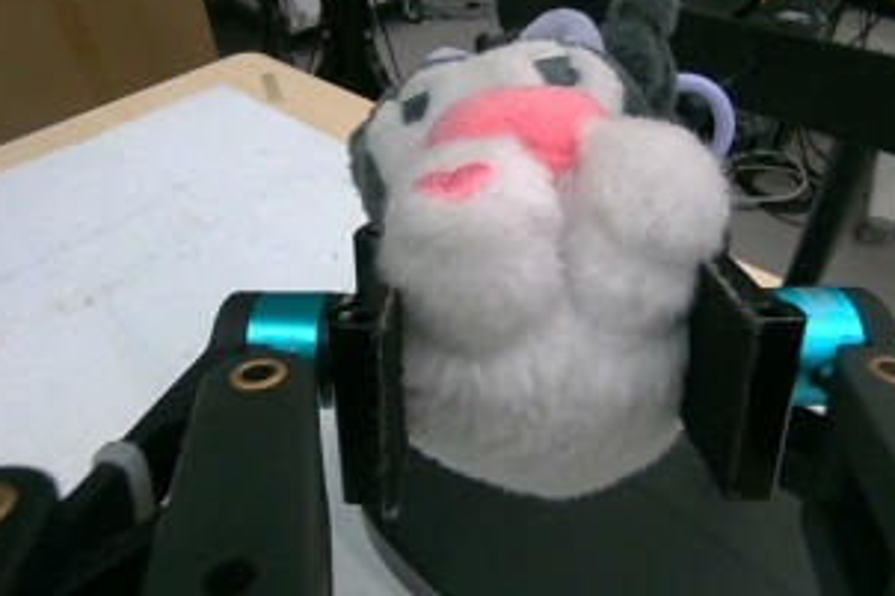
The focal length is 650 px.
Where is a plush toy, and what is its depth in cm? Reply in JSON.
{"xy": [549, 197], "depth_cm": 8.8}
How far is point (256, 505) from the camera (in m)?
0.052
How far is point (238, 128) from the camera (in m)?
0.531
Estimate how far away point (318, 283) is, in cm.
38.4
